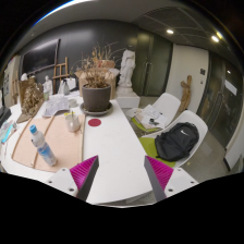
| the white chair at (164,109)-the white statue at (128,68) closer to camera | The white chair. |
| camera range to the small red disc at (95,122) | 24.6 inches. |
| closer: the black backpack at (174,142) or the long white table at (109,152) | The long white table. |
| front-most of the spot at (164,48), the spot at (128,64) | The spot at (128,64). |
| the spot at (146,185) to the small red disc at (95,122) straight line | 19.3 inches. |
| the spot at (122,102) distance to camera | 92.5 inches. |
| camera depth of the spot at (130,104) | 95.3 inches. |
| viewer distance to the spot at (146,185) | 12.2 inches. |
